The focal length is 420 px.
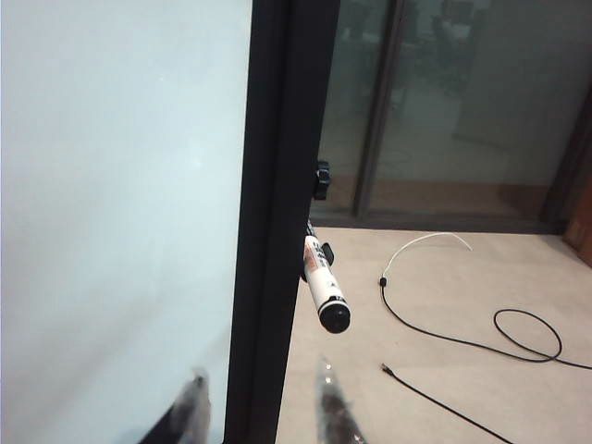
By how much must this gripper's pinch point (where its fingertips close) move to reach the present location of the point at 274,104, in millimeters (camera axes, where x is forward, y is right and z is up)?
(103, -4, 92)

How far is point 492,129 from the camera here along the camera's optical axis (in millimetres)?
1972

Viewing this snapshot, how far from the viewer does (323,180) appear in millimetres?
224

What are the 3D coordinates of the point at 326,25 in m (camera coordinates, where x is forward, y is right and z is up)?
(0.179, 0.011, 0.083)

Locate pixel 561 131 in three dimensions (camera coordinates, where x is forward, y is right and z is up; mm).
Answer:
(2021, 1242, 425)

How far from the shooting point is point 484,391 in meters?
1.257

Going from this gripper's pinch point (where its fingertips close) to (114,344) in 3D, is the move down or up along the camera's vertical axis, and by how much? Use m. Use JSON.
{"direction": "down", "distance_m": 0.039}

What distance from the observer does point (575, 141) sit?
203.4 cm

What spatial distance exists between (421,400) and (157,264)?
1158 millimetres

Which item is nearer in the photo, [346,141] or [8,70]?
[8,70]

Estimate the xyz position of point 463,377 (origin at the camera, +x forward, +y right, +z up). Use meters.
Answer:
(1.298, 0.499, -0.483)

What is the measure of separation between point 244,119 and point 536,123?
7.045 feet

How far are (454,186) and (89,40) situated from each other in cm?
209.9

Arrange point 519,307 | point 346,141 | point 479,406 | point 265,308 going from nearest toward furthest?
point 265,308 < point 479,406 < point 519,307 < point 346,141

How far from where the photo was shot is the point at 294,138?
201mm

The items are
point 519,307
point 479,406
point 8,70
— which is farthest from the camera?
point 519,307

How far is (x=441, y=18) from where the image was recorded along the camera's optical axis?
67.52 inches

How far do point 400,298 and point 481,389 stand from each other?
445mm

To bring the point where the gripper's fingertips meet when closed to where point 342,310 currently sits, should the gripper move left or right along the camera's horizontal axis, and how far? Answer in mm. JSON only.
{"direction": "right", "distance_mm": 28}

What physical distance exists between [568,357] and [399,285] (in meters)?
0.614

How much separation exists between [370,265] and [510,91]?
3.304 feet

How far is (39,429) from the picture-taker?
0.283 meters

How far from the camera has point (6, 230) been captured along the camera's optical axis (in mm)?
217

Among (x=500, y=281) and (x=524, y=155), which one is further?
(x=524, y=155)

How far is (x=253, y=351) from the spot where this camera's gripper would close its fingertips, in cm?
18.2

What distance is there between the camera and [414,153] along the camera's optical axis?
1.985 metres

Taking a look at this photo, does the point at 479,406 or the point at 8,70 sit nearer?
the point at 8,70
